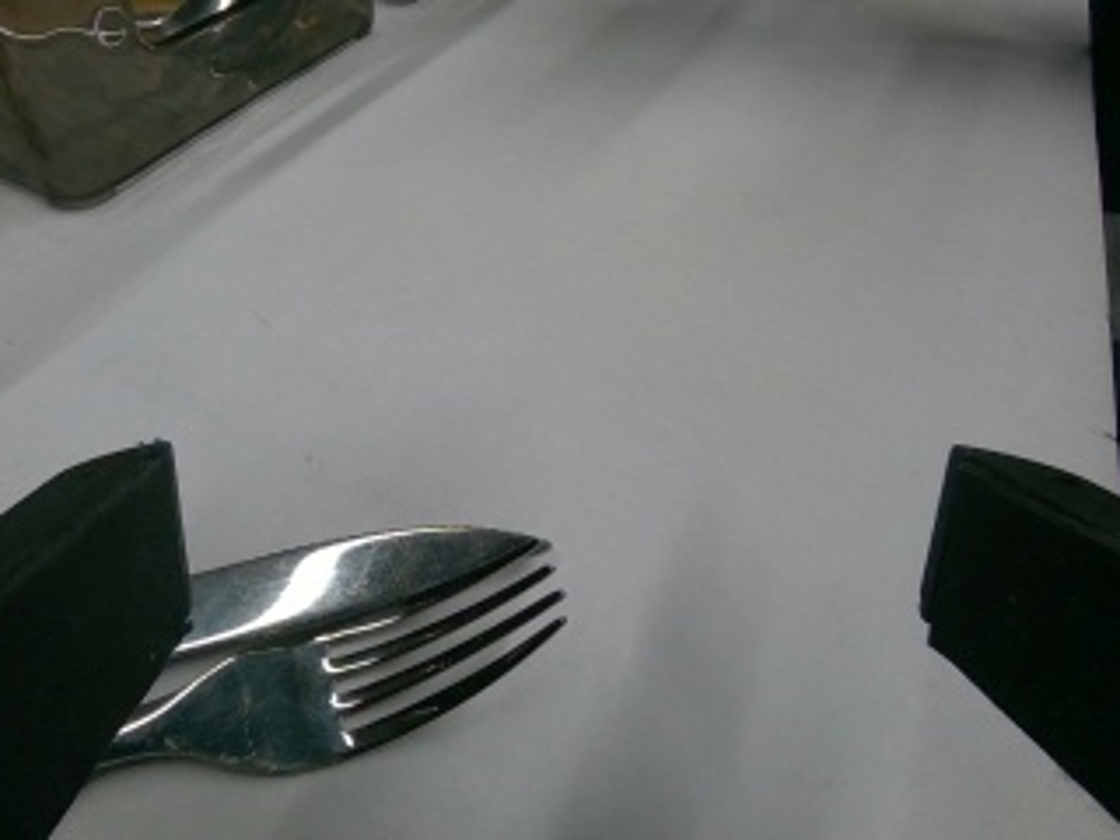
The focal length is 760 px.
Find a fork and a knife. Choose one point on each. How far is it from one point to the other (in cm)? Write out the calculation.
Fork: pixel (260, 715), depth ≈ 12.6 cm
Knife: pixel (271, 600), depth ≈ 13.9 cm
Gap in the image plane ≈ 1.6 cm
Depth gap = 13.9 - 12.6 = 1.3 cm
Total distance = sqrt(gap in the image plane^2 + depth gap^2) = sqrt(1.6^2 + 1.3^2) = 2.1 cm
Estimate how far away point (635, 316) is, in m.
0.201
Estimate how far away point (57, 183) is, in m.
0.202
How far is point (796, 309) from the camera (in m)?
0.209
